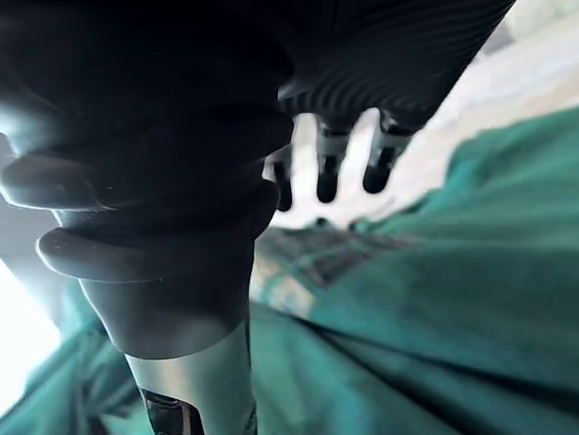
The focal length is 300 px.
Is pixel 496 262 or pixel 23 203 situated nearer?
pixel 23 203

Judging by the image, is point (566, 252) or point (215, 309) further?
point (566, 252)

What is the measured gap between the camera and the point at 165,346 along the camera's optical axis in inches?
2.72

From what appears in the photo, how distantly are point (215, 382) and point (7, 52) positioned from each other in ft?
0.24

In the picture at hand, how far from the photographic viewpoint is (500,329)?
0.388ft

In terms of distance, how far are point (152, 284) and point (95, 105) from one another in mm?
44

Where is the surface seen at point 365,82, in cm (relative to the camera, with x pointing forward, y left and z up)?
(6.8, -1.7, 3.0)

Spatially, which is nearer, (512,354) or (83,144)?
(83,144)

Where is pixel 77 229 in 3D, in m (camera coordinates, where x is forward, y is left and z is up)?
(0.066, 0.046, -0.003)

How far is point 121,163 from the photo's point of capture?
0.150ft

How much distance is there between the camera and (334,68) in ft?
0.21

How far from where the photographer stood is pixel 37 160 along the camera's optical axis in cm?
4.8

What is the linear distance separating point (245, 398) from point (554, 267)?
0.368 ft

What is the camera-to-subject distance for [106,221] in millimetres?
61

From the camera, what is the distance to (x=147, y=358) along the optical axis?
0.227 feet

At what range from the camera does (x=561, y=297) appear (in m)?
0.10

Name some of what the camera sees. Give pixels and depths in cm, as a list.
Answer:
- teal cloth (458, 299): 13.3 cm

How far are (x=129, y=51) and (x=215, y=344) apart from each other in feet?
0.20
